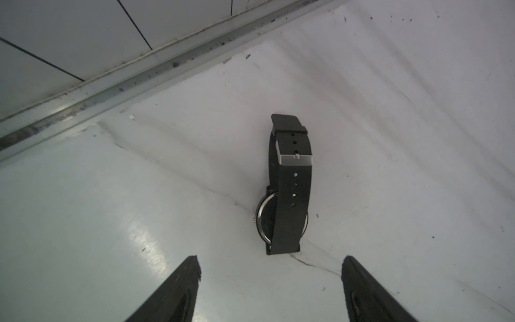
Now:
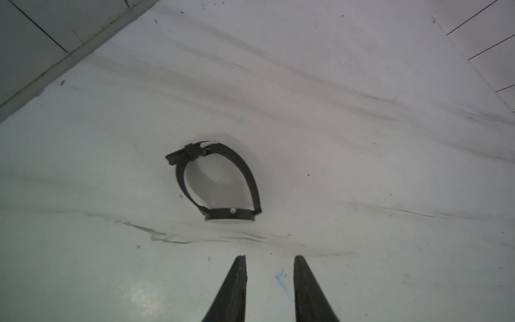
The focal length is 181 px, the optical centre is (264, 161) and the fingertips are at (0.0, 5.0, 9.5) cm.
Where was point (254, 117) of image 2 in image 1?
[403, 157]
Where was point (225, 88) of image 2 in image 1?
[386, 115]
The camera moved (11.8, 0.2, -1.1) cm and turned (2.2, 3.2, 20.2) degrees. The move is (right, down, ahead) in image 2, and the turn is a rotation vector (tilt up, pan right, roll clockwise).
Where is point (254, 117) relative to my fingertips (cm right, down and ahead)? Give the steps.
Match in image 1: (403, 157)
Lens distortion: small
Without the rotation = (403, 157) rotated by (-2.2, -3.2, -20.2) degrees = (379, 120)
Shift in x = 379 − 254 = 125 px
Pixels from centre = 379 − 264 = 115 px
Depth = (focal length × move right − pixels from centre × move ahead) / shift = (181 × 11.8 − 115 × (-1.1)) / 125 = (2135.8 − (-126.5)) / 125 = 2262.3 / 125 = 18.1 cm
Right of the camera ≈ -1.0 cm
Down from the camera ≈ -4.1 cm
From the fingertips = (right, down, depth) − fingertips = (-1.0, -4.1, 18.1) − (0.0, 5.0, 9.5) = (-1.0, -9.1, 8.6) cm
If I closed now, would that point be between the fingertips? no
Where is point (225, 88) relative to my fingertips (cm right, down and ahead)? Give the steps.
Match in image 1: (386, 115)
Lens distortion: small
Without the rotation = (386, 115) rotated by (-2.2, -3.2, -20.2) degrees = (350, 88)
Shift in x = 350 − 225 = 125 px
Pixels from centre = 350 − 264 = 86 px
Depth = (focal length × move right − pixels from centre × move ahead) / shift = (181 × 11.8 − 86 × (-1.1)) / 125 = (2135.8 − (-94.6)) / 125 = 2230.4 / 125 = 17.8 cm
Right of the camera ≈ -3.8 cm
Down from the camera ≈ -6.8 cm
From the fingertips = (right, down, depth) − fingertips = (-3.8, -6.8, 17.8) − (0.0, 5.0, 9.5) = (-3.8, -11.8, 8.3) cm
If I closed now, would that point be between the fingertips? no
